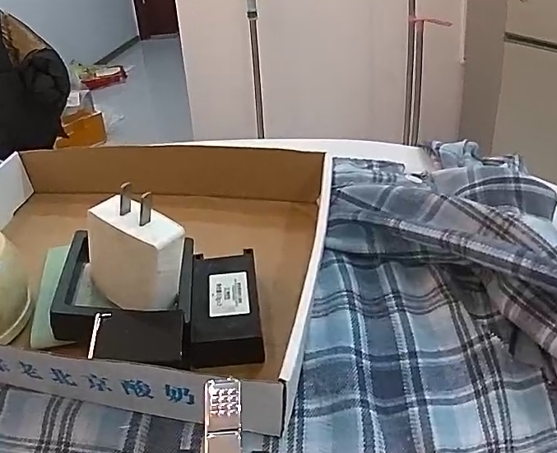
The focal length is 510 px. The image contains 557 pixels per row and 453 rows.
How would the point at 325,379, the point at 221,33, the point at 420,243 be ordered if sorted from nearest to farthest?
the point at 325,379, the point at 420,243, the point at 221,33

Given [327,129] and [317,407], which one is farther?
[327,129]

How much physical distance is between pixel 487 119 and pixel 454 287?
1165 millimetres

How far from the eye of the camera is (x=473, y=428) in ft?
0.656

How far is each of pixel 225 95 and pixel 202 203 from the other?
4.878 ft

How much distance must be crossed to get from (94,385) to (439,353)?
16.8 centimetres

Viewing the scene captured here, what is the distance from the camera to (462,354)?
0.240 meters

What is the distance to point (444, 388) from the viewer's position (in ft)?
0.730

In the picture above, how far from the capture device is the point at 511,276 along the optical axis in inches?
9.75

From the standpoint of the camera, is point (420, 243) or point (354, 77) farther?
point (354, 77)

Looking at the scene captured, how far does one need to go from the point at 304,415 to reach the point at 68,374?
106 millimetres

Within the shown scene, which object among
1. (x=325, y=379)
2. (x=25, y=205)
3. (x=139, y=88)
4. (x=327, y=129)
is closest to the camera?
(x=325, y=379)

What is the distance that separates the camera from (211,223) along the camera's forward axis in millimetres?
332

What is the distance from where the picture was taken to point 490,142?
125.1cm

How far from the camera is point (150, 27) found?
4237 millimetres

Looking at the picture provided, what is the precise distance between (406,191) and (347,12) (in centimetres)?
140.8

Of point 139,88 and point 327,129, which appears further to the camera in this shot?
point 139,88

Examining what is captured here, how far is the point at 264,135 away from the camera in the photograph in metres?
1.814

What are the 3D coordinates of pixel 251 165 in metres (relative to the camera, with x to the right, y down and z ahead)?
(-0.018, -0.041, 0.339)

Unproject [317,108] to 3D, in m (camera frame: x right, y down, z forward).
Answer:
(0.142, -0.413, 1.730)

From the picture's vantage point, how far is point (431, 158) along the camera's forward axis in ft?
1.392

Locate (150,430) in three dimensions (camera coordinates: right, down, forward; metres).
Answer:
(-0.056, 0.089, 0.204)

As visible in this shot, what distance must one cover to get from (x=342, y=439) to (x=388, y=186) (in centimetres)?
17.5
